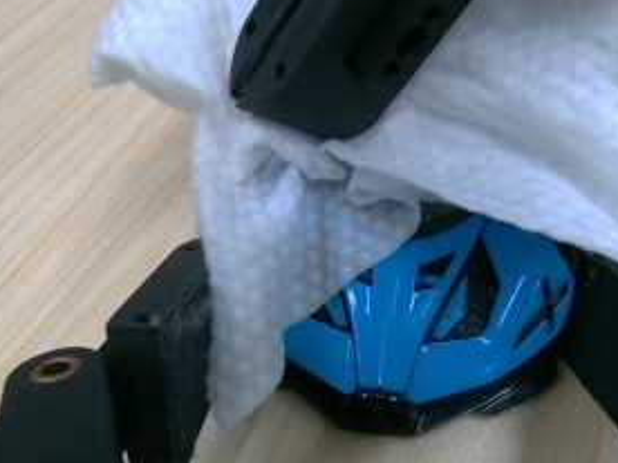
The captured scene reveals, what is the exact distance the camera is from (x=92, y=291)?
0.126 m

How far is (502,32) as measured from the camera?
7.9cm

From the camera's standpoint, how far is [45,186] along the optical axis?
0.147 m

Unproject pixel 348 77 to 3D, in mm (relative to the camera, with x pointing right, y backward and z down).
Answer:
(6, -78, -25)

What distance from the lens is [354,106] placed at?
0.082m

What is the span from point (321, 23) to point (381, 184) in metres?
0.031

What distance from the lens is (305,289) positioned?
94mm

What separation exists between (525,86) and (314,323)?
0.055 m

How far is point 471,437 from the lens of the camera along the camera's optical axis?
3.72 inches

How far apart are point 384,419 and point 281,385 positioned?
32mm

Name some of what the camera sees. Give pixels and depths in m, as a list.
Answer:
- small blue helmet [437,316]: 0.080 m

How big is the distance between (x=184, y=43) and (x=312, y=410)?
0.076m

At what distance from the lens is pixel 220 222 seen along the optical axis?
0.081 metres

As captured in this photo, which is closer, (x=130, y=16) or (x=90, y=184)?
(x=130, y=16)

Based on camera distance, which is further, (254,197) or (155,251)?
(155,251)

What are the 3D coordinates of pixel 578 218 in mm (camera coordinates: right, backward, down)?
(42, -73, -2)

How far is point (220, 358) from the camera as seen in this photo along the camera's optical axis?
3.05 inches
